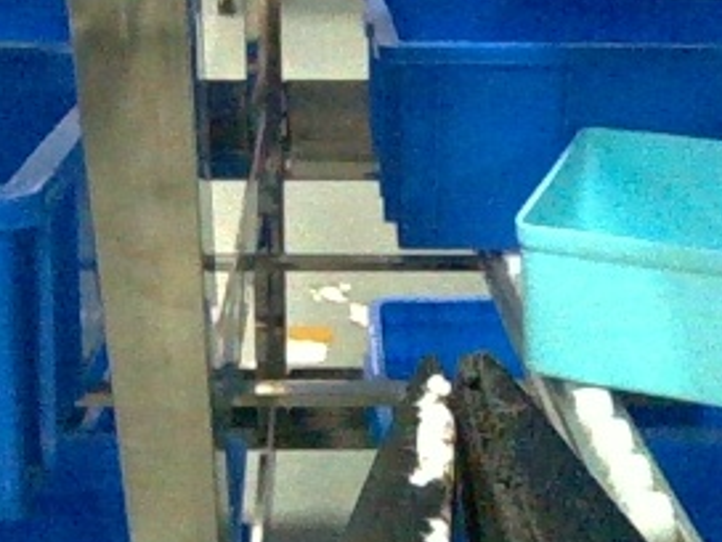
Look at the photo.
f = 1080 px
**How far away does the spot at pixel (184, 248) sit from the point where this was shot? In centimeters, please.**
Its depth is about 37.8 cm.

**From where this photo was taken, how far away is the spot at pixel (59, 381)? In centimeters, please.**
It's roughly 56.0 cm from the lens.

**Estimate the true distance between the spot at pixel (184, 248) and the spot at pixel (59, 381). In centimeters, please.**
They're about 21.5 cm apart.

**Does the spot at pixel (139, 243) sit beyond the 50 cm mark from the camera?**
Nope

